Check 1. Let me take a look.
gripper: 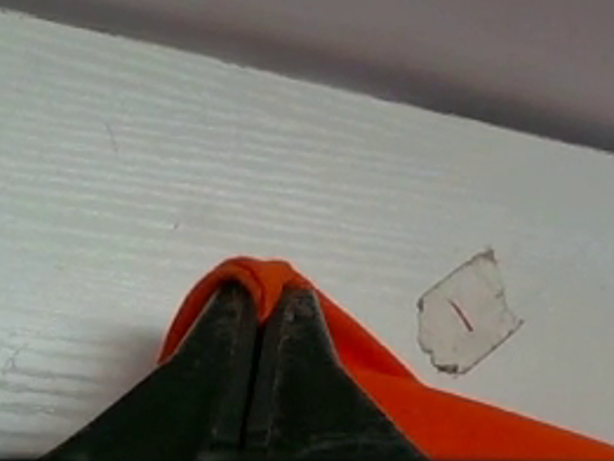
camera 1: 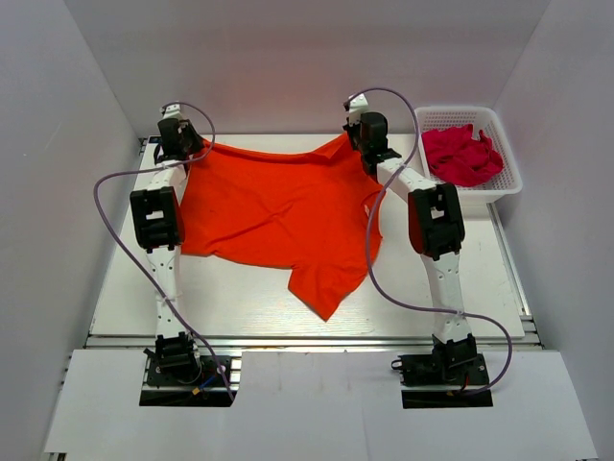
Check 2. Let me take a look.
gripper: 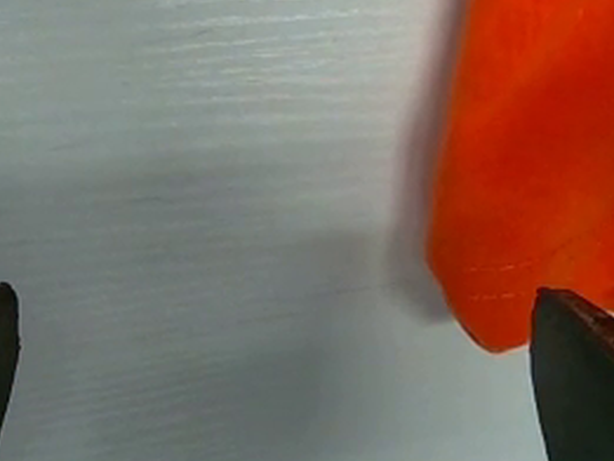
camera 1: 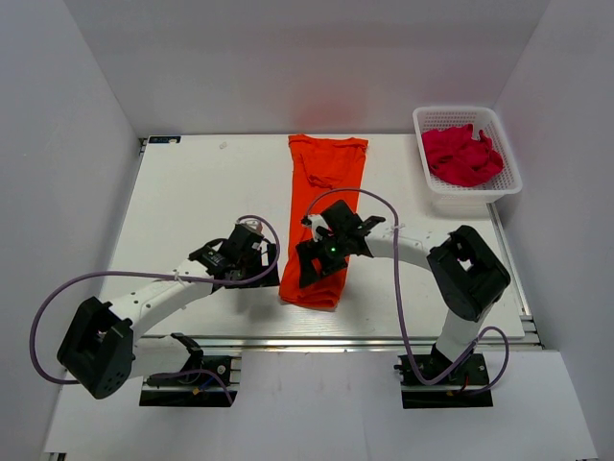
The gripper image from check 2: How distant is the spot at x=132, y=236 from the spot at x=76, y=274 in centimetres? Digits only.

1.4

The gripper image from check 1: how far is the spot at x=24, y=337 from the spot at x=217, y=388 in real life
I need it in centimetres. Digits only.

10.0

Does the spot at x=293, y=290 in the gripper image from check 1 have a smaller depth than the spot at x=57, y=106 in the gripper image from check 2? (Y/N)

Y.

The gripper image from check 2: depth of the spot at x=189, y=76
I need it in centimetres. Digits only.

18.0

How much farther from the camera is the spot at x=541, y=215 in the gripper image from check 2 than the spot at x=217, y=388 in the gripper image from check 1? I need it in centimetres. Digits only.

8.6

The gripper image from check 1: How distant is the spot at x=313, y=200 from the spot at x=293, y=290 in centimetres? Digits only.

7.5

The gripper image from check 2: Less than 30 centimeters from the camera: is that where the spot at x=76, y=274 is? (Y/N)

Y.

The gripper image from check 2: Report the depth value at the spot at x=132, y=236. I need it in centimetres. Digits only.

19.1

